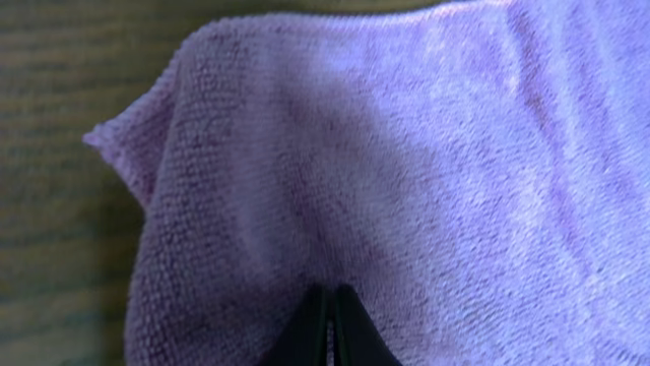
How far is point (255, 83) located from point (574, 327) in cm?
14.3

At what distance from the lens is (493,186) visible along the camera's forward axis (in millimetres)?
120

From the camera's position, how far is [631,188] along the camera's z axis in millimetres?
133

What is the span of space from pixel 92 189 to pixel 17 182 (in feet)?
0.06

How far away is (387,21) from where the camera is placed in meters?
0.11

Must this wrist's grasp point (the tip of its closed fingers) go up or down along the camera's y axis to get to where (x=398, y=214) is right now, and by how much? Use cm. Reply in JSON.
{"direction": "up", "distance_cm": 2.4}

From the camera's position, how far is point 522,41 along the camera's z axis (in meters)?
0.13

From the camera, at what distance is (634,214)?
0.433 feet

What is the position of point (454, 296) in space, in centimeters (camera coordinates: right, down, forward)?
(4.3, 3.8, 11.1)

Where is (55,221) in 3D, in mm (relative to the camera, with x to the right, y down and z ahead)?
(-70, 10, 84)

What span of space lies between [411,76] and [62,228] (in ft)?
0.37

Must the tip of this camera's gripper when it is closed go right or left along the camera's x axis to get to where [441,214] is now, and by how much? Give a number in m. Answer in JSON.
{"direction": "right", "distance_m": 0.040}

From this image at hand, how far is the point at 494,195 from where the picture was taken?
0.391ft

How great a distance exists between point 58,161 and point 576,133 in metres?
0.18

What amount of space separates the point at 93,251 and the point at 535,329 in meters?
0.14

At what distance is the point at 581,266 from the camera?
0.12 meters

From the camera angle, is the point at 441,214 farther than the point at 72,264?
Yes

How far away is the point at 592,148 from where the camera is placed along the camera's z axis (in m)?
0.13

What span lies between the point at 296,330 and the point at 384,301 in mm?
47

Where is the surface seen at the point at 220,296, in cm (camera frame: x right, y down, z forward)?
(-3.0, 3.1, 9.1)

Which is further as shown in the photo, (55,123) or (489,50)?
(489,50)

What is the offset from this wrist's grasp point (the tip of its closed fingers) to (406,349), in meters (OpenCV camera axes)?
(0.026, 0.019, 0.010)

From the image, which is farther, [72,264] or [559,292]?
[559,292]

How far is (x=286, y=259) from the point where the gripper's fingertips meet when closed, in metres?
0.02

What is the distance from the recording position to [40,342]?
8.1 centimetres
